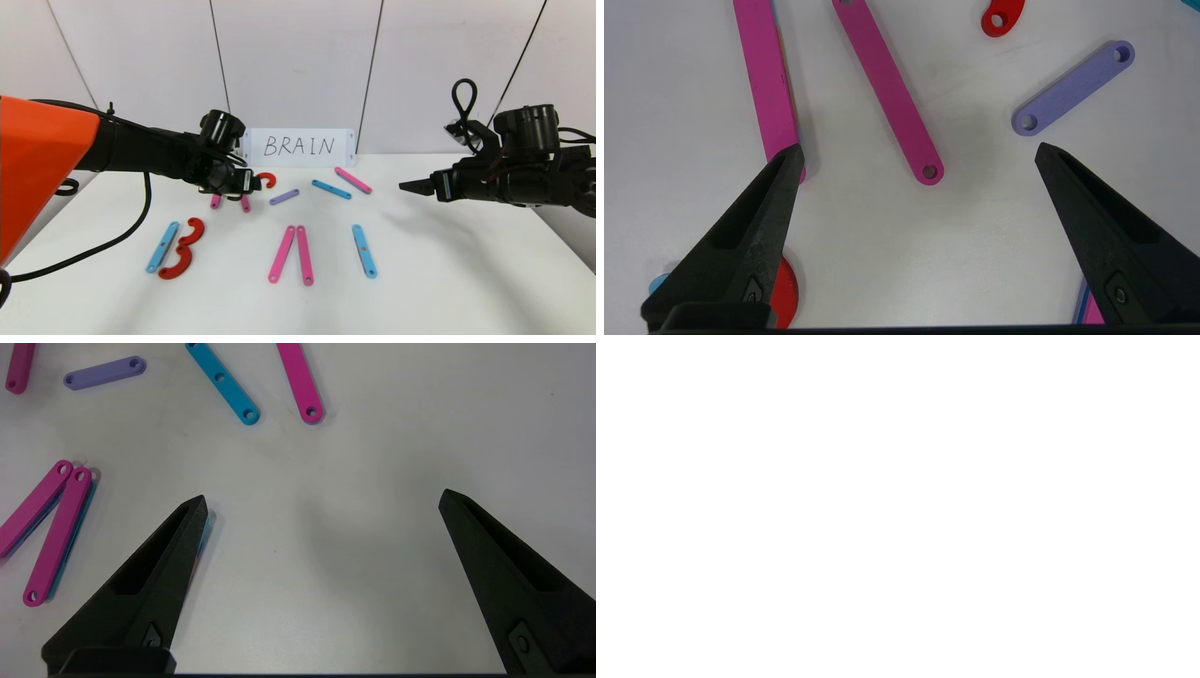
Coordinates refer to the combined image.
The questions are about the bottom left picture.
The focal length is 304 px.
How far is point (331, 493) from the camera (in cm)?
25.7
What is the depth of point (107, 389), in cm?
31.0
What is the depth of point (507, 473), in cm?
24.2
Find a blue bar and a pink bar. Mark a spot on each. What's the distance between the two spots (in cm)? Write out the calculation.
Blue bar: at (223, 382), depth ≈ 28.4 cm
Pink bar: at (300, 382), depth ≈ 26.8 cm
Difference across the image ≈ 7.3 cm
Depth difference = 28.4 - 26.8 = 1.6 cm
Total distance = √(difference across the image² + depth difference²) = √(7.3² + 1.6²) = 7.5 cm
